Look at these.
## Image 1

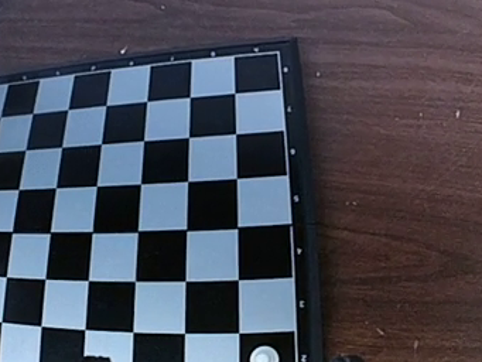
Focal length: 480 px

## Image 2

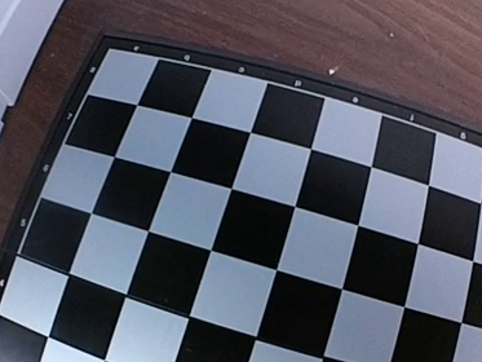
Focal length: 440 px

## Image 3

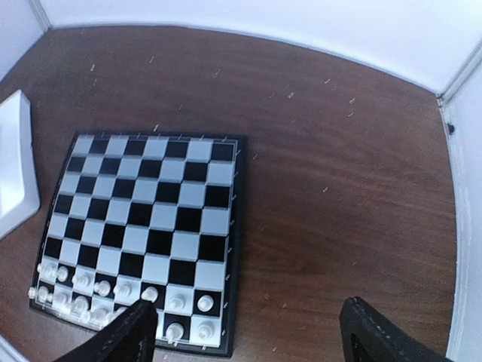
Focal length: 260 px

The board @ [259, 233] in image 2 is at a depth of 0.203 m.
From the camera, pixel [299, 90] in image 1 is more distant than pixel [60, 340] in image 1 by 0.046 m.
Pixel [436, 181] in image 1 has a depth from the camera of 0.303 m.
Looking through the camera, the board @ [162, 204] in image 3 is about 0.304 m away.
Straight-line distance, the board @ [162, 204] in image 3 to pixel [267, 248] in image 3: 0.140 m.
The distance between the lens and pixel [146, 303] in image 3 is 0.088 m.
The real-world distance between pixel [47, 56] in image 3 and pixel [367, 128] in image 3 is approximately 0.763 m.
